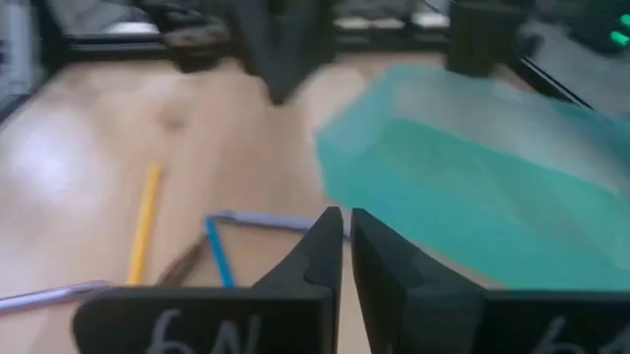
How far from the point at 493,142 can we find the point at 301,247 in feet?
1.17

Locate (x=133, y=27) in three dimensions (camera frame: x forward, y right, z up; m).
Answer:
(0.565, -0.324, 0.266)

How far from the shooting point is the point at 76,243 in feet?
0.89

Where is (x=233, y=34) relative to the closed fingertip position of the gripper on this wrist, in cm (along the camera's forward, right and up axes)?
(10.6, -6.5, 11.4)

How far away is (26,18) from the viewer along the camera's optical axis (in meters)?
0.46

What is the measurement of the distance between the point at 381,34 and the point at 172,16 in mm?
426

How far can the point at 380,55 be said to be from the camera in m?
0.55

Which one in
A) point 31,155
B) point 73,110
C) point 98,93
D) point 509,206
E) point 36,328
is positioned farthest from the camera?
point 98,93

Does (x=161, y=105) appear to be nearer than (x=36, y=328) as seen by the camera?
No

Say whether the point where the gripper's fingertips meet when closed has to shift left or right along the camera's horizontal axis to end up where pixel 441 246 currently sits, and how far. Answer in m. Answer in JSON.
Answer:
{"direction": "right", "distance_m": 0.090}

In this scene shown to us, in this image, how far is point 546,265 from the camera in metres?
0.21

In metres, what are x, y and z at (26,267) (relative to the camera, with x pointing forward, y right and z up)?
(0.252, -0.230, -0.073)

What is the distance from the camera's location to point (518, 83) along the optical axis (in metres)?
0.47

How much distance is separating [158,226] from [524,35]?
1.857ft

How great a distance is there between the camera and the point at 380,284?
0.08 metres

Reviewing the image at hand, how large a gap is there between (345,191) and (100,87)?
0.42 meters

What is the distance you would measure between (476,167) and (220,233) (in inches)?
10.52

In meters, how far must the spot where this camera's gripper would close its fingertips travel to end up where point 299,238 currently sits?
0.17

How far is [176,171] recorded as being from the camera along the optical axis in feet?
1.10

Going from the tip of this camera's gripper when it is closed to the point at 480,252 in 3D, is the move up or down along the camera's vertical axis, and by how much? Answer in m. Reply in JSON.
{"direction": "down", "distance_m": 0.037}

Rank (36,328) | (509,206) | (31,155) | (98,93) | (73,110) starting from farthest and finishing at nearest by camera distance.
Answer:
(98,93) → (73,110) → (31,155) → (509,206) → (36,328)

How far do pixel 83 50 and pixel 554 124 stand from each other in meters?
0.67

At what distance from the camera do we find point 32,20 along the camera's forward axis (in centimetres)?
46.8

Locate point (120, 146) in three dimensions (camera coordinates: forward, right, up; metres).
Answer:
(0.368, -0.225, 0.035)

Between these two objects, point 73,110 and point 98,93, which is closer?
point 73,110

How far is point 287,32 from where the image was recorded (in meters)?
0.20

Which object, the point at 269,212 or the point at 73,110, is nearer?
the point at 269,212
